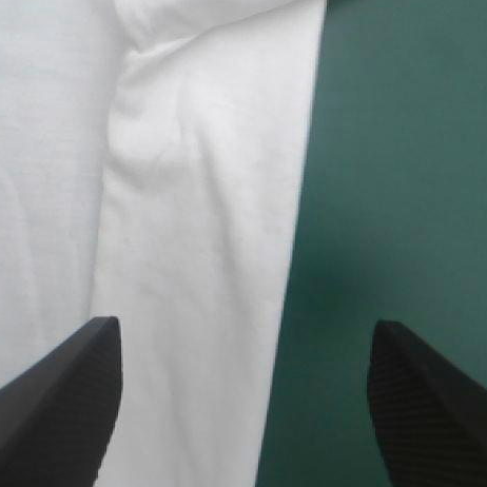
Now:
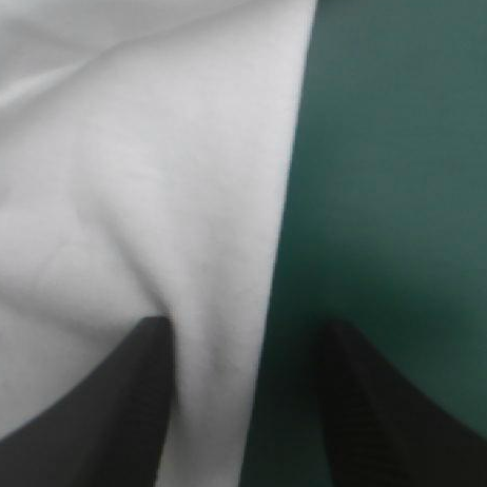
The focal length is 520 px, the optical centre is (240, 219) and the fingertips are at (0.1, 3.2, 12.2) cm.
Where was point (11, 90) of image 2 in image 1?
[157, 49]
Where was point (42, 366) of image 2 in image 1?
[149, 228]
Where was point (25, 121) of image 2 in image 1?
[158, 70]
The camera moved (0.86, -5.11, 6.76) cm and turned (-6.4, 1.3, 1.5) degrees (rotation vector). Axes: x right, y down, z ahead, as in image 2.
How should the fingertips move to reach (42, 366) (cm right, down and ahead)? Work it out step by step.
Match in image 1: (149, 228)
Lens distortion: small
With the camera's turn undone = (149, 228) rotated by (6.4, -1.3, -1.5) degrees = (136, 172)
Disparity in y = 172 - 366 = -194 px
Pixels from centre = 172 - 219 = -47 px
Depth = (focal length * move down - pixels from centre * move ahead) / disparity = (520 * (-5.11) - (-47) * 6.76) / (-194) = (-2657.2 - (-317.72)) / (-194) = -2339.48 / (-194) = 12.1 cm
Right of the camera = (x - centre x) * depth / focal length = (42 - 240) * 12.1 / 520 = -4.6 cm
Down from the camera = (y - centre y) * depth / focal length = (366 - 219) * 12.1 / 520 = 3.4 cm
From the fingertips = (right, down, depth) - fingertips = (-4.6, 3.4, 12.1) - (0.1, 3.2, 12.2) = (-4.7, 0.2, -0.1) cm
If I closed now, would that point be between the fingertips? maybe
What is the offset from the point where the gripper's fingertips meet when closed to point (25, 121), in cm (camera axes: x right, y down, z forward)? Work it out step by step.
Match in image 1: (158, 70)
Lens distortion: small
With the camera's turn undone = (158, 70) rotated by (6.4, -1.3, -1.5) degrees = (138, 7)
Disparity in y = 7 - 121 = -114 px
Pixels from centre = 7 - 219 = -212 px
Depth = (focal length * move down - pixels from centre * move ahead) / disparity = (520 * (-5.11) - (-212) * 6.76) / (-114) = (-2657.2 - (-1433.12)) / (-114) = -1224.08 / (-114) = 10.7 cm
Right of the camera = (x - centre x) * depth / focal length = (25 - 240) * 10.7 / 520 = -4.4 cm
Down from the camera = (y - centre y) * depth / focal length = (121 - 219) * 10.7 / 520 = -2.0 cm
From the fingertips = (right, down, depth) - fingertips = (-4.4, -2.0, 10.7) - (0.1, 3.2, 12.2) = (-4.5, -5.2, -1.5) cm
If I closed now, would that point be between the fingertips? no
